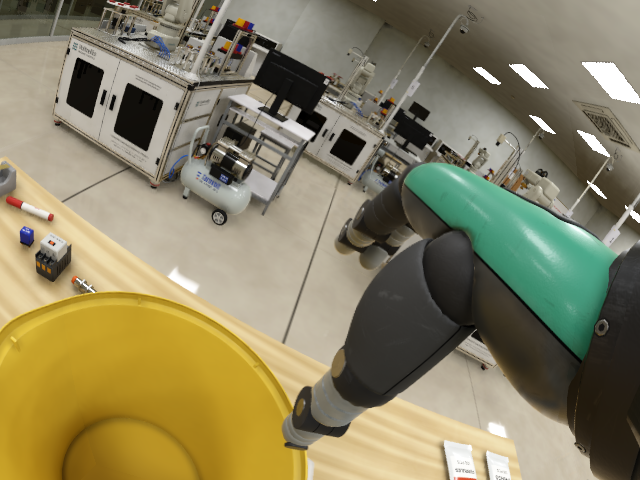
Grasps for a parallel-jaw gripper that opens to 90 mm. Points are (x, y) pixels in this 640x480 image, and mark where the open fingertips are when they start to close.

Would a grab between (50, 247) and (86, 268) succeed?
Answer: No

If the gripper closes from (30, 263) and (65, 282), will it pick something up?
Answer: No

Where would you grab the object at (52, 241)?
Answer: [[37, 243], [70, 265]]

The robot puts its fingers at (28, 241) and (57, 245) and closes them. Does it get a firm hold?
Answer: No

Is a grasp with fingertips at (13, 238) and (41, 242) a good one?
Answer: Yes

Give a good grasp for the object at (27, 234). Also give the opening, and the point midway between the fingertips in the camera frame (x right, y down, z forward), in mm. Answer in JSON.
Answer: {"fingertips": [[16, 240], [38, 239]], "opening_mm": 51, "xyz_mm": [-588, 0, 484]}

